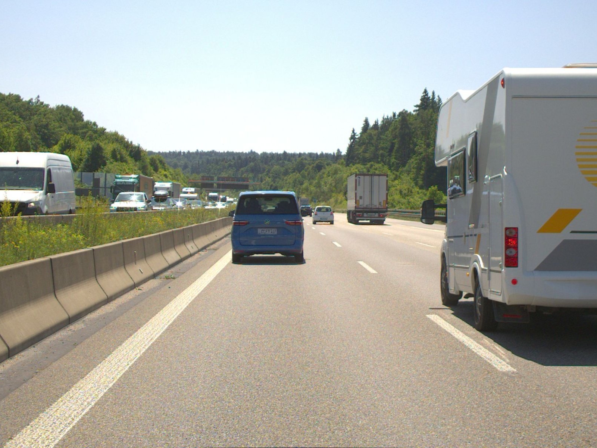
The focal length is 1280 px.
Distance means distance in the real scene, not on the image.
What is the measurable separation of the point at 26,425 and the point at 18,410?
567 mm

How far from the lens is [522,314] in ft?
42.9

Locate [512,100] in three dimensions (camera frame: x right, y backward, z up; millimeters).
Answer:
(2281, -13634, 1303)

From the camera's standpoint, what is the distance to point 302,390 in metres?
10.3

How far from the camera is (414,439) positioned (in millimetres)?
8235

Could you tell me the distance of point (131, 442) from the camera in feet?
26.2

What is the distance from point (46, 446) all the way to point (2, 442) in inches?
11.1

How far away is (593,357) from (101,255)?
881 centimetres

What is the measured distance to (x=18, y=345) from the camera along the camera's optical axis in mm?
12509

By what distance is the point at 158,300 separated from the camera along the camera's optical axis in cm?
1939

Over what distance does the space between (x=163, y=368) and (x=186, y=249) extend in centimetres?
2157

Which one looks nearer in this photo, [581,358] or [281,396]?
[281,396]

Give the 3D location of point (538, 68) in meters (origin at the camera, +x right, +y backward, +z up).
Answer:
(2.27, -12.09, 1.46)

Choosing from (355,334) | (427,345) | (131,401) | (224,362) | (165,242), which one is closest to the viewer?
(131,401)

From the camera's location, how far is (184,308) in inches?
707

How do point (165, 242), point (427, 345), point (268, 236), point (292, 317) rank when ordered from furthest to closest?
point (268, 236), point (165, 242), point (292, 317), point (427, 345)

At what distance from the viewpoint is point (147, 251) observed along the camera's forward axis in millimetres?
24748

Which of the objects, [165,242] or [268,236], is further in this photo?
[268,236]

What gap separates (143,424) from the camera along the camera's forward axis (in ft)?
28.5

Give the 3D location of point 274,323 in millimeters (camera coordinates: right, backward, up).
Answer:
(-295, -15974, -1238)

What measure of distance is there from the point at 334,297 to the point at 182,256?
11680 millimetres

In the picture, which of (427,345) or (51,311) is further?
(51,311)

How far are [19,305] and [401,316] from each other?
18.2ft
